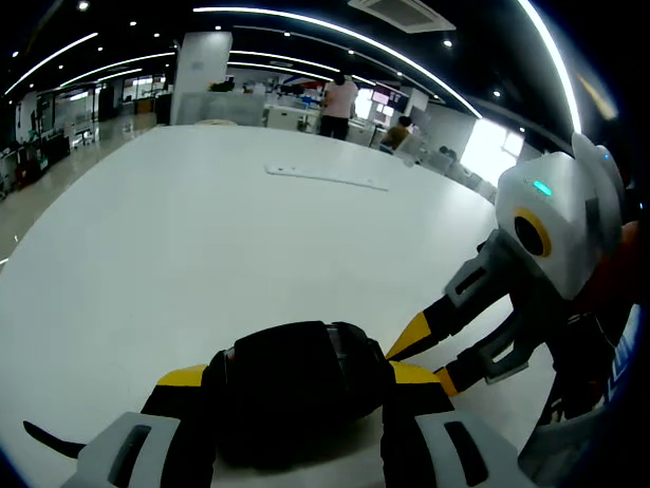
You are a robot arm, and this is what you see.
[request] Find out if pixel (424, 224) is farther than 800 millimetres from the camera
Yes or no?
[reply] No.
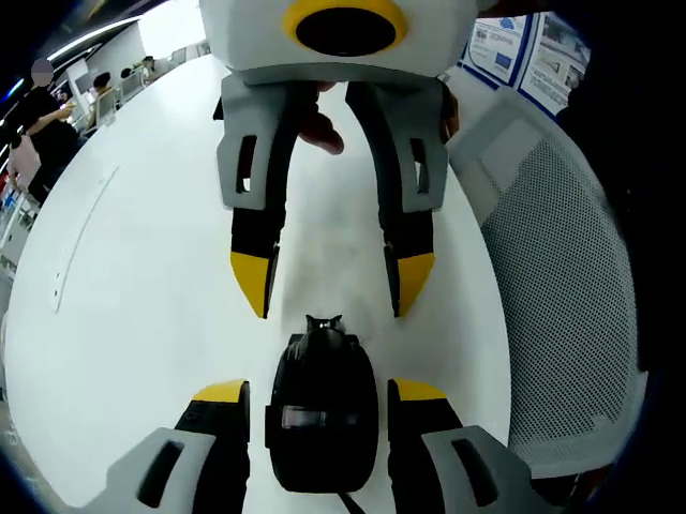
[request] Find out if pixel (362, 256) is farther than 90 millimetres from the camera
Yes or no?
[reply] Yes.
